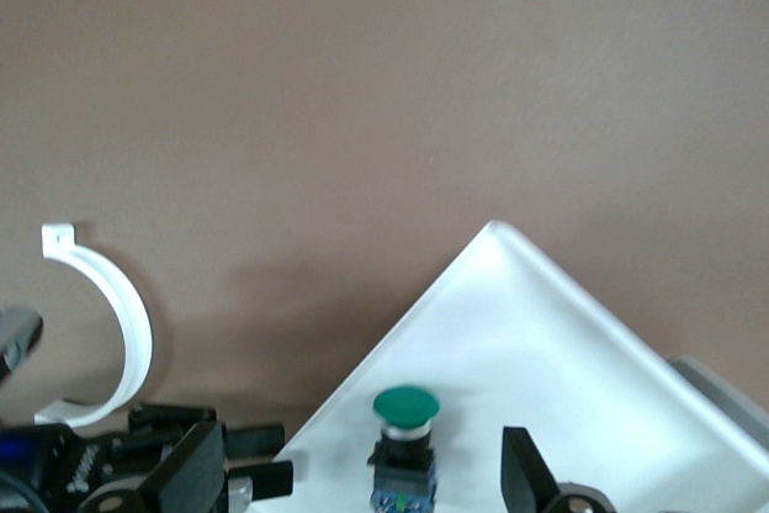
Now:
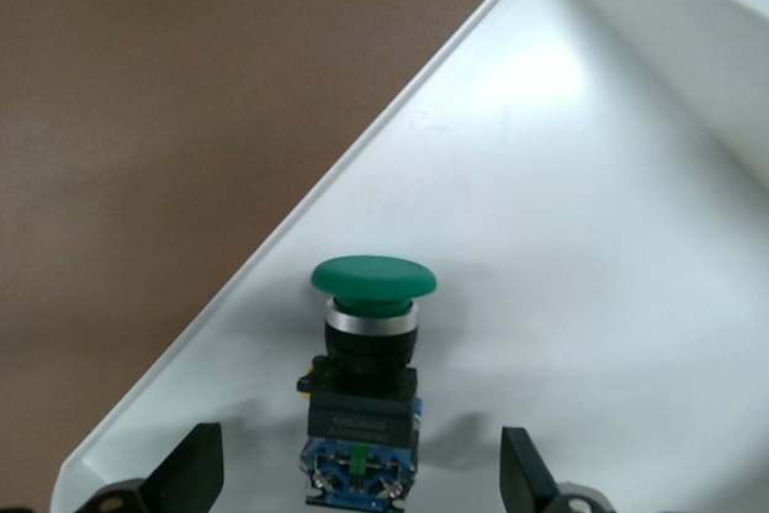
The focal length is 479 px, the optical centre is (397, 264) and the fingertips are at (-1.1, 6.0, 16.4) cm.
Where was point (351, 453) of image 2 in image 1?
[397, 499]
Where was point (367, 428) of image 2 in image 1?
[405, 486]
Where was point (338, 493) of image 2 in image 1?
out of view
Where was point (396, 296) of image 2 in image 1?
[418, 417]
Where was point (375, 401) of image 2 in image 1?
[408, 472]
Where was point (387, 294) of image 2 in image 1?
[413, 416]
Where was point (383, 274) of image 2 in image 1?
[411, 406]
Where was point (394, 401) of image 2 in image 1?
[419, 472]
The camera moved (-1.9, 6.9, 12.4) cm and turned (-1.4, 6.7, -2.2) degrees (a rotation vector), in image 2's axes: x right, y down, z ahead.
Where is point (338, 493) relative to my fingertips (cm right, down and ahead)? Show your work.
In image 1: out of view, so can't triangulate
Depth by eye ~ 16.5 cm
Right of the camera = (x - centre x) * depth / focal length = (338 - 397) * 16.5 / 479 = -2.0 cm
Down from the camera = (y - centre y) * depth / focal length = (493 - 264) * 16.5 / 479 = 7.9 cm
Offset = (right, down, depth) - fingertips = (-2.0, 7.9, 16.5) - (-1.1, 6.0, 16.4) = (-0.9, 1.9, 0.1) cm
Between the fingers? no
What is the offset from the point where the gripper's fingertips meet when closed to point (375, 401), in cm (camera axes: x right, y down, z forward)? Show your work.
In image 1: (408, 472)
Lens distortion: small
With the camera's turn undone = (408, 472) rotated by (1.4, -6.7, 2.2) degrees = (344, 458)
Parallax in y = 458 - 401 = 57 px
Pixels from centre = 458 - 264 = 194 px
Depth = (focal length * move down - pixels from centre * move ahead) / parallax = (479 * 6.9 - 194 * 12.4) / 57 = (3305.1 - 2405.6) / 57 = 899.5 / 57 = 15.8 cm
Right of the camera = (x - centre x) * depth / focal length = (375 - 397) * 15.8 / 479 = -0.7 cm
Down from the camera = (y - centre y) * depth / focal length = (401 - 264) * 15.8 / 479 = 4.5 cm
Offset = (right, down, depth) - fingertips = (-0.7, 4.5, 15.8) - (-1.1, 6.0, 16.4) = (0.4, -1.5, -0.6) cm
Between the fingers? maybe
